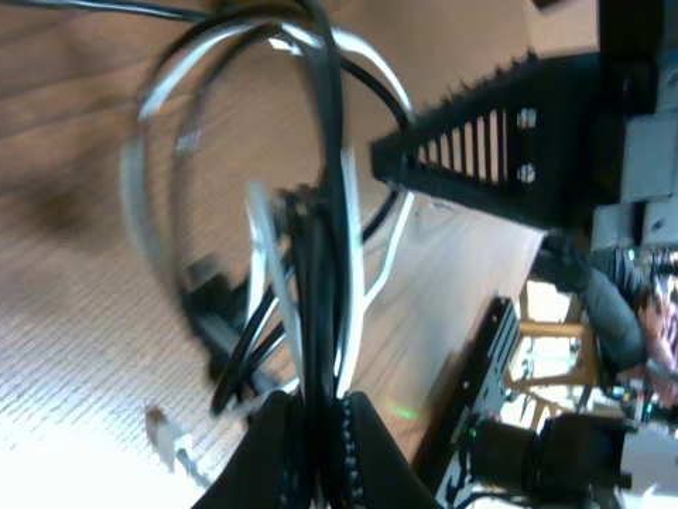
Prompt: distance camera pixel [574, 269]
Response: 1689 millimeters from the camera.

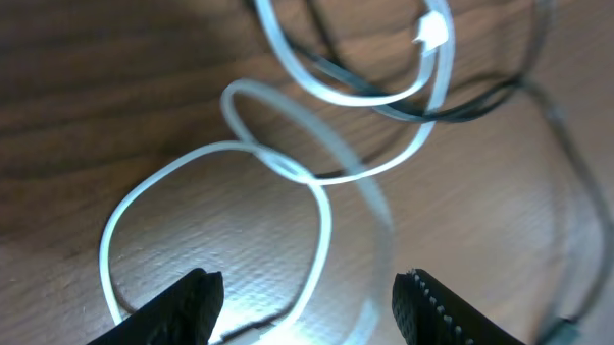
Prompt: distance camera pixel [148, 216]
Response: 137 millimeters from the camera.

